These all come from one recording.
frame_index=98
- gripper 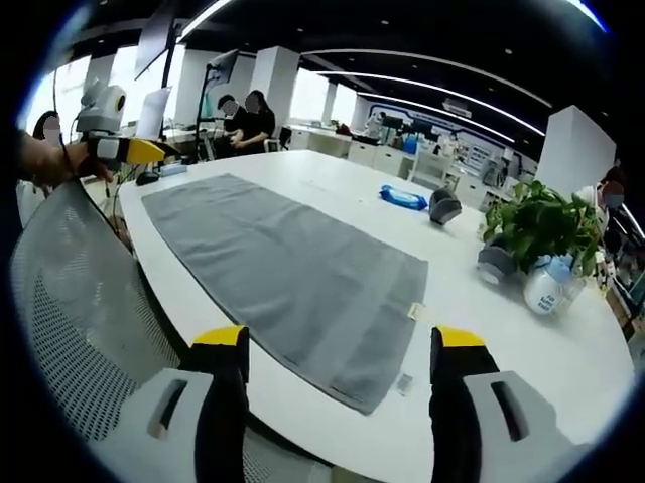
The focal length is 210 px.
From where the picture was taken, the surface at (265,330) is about twenty-three centimetres away.
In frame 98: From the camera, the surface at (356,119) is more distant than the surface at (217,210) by five hundred sixty-two centimetres.
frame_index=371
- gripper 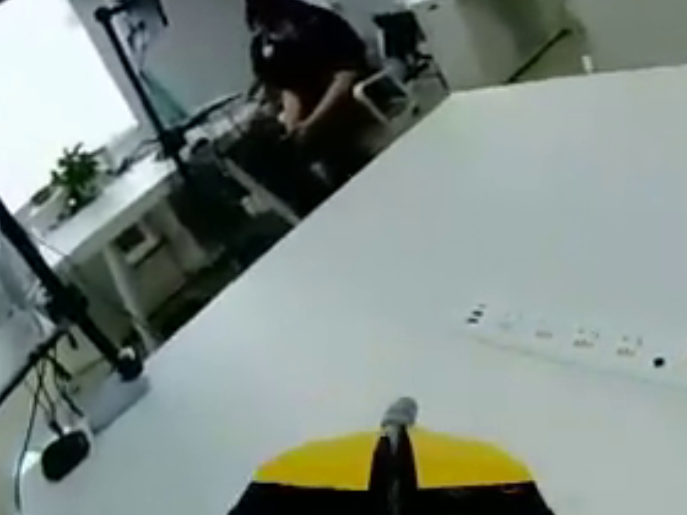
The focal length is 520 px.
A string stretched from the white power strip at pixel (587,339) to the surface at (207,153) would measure two hundred five centimetres.
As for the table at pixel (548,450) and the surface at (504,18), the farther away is the surface at (504,18).
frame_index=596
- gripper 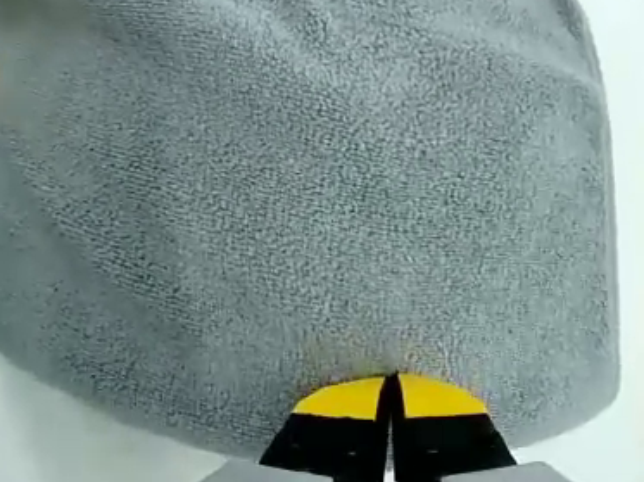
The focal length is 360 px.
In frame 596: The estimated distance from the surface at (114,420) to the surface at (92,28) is fourteen centimetres.
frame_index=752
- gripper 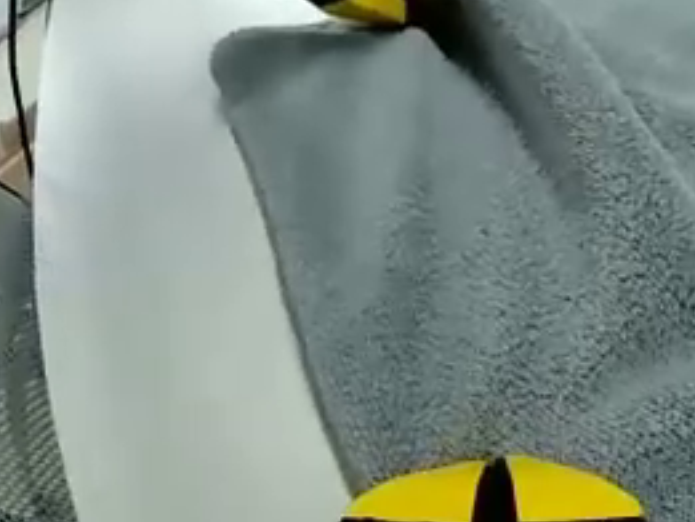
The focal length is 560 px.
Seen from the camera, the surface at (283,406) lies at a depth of fifteen centimetres.
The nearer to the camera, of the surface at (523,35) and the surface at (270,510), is the surface at (270,510).
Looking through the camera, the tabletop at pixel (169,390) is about seventeen centimetres away.
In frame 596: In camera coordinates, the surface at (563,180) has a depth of twelve centimetres.
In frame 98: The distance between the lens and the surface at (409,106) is five hundred forty centimetres.
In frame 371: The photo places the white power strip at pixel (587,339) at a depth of forty-one centimetres.
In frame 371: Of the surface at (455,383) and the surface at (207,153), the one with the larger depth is the surface at (207,153).
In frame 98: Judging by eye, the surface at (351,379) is nineteen centimetres from the camera.
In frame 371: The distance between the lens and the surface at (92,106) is four hundred nine centimetres.
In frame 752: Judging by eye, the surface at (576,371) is thirteen centimetres from the camera.
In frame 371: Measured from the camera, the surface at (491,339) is forty-eight centimetres away.
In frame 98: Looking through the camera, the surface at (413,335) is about twenty-six centimetres away.
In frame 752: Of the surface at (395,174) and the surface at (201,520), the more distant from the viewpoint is the surface at (395,174).
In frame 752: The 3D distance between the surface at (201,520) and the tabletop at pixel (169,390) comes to four centimetres.
